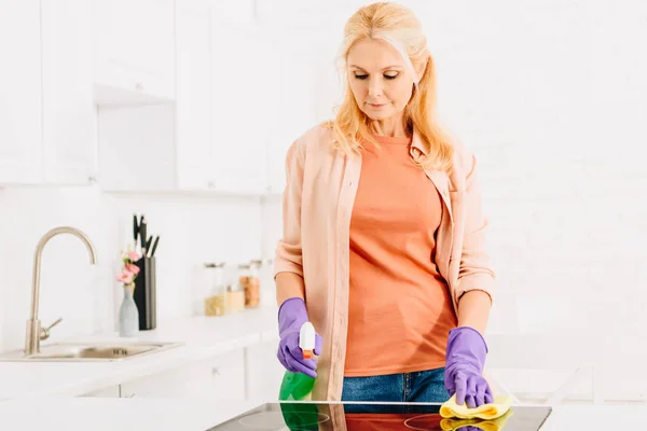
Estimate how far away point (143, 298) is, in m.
3.27
